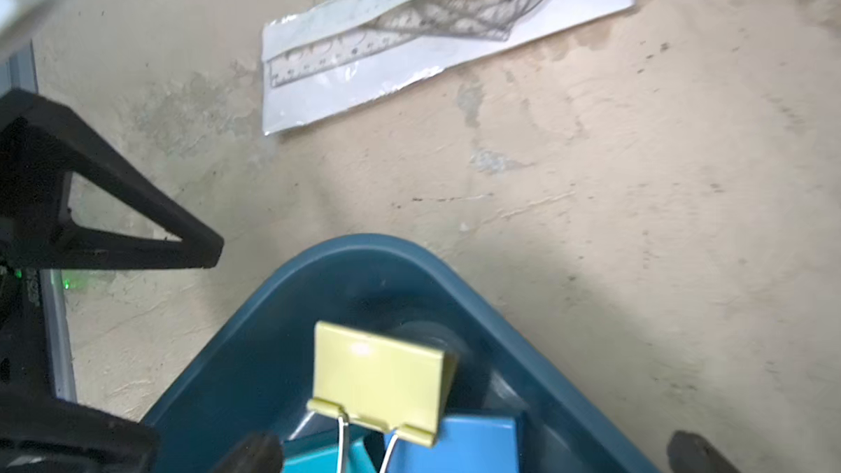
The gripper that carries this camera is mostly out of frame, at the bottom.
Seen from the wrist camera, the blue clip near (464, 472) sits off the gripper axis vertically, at 7.3 centimeters down.
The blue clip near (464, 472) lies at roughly 17.3 centimeters from the camera.
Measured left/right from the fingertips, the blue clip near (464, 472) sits 0.4 centimeters to the left.
